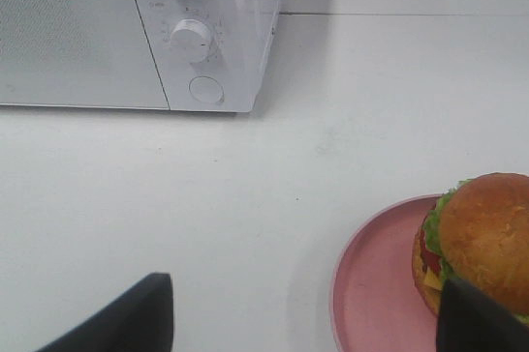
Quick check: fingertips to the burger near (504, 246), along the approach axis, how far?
approx. 17.0 cm
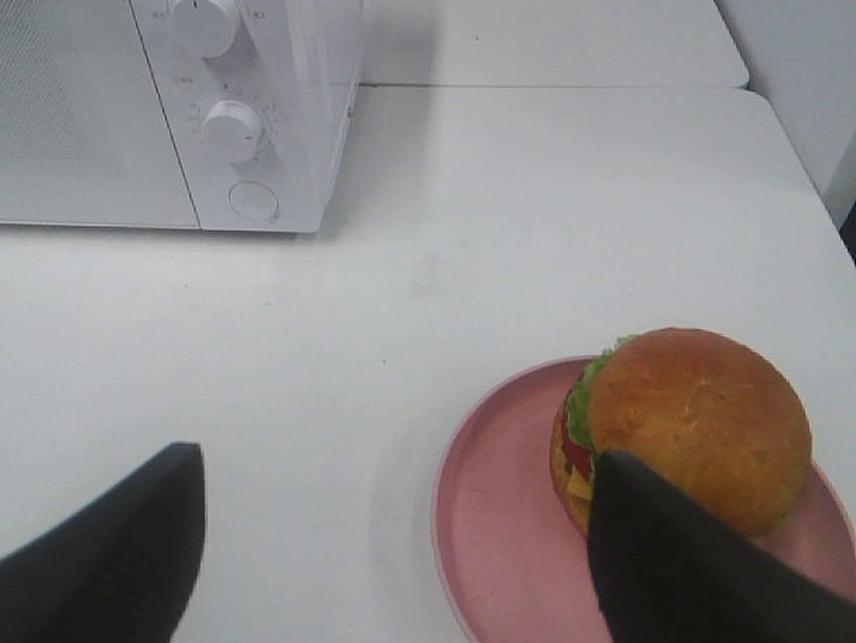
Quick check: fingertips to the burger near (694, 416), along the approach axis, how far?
approx. 17.4 cm
